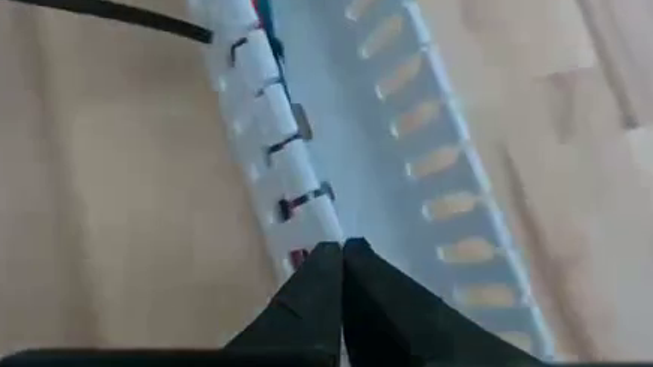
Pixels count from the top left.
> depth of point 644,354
That's 19.6 centimetres.
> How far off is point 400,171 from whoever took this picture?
Point 400,171 sits about 17.0 centimetres away.
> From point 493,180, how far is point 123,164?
13.2 centimetres
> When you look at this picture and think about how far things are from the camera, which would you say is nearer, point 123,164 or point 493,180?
Closer: point 123,164
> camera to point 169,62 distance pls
The depth is 15.3 centimetres.
